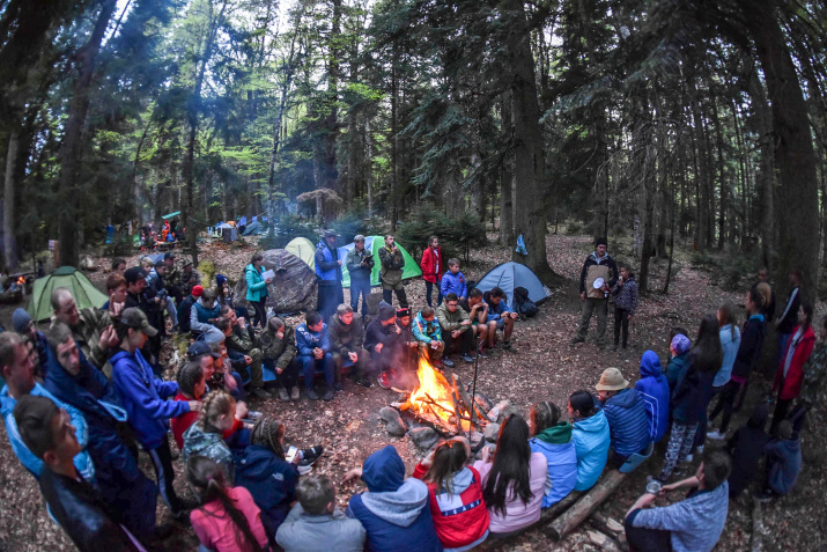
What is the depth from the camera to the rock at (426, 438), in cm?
528.1
